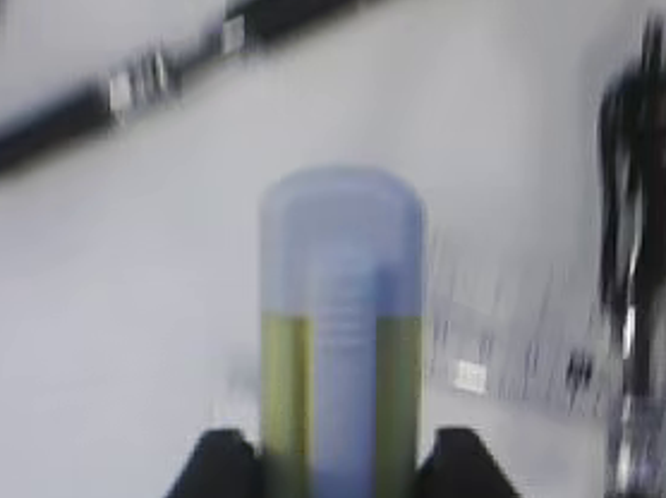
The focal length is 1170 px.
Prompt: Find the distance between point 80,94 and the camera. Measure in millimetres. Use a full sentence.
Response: From the lens, point 80,94 is about 293 mm away.

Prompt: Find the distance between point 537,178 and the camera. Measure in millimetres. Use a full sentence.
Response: From the lens, point 537,178 is about 260 mm away.

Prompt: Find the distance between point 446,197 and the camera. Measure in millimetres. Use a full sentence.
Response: From the lens, point 446,197 is about 267 mm away.

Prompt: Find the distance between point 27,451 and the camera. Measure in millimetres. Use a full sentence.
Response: From the lens, point 27,451 is about 305 mm away.

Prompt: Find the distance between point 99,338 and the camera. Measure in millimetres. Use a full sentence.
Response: From the lens, point 99,338 is about 297 mm away.

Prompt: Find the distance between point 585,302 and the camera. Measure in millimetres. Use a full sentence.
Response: From the lens, point 585,302 is about 257 mm away.

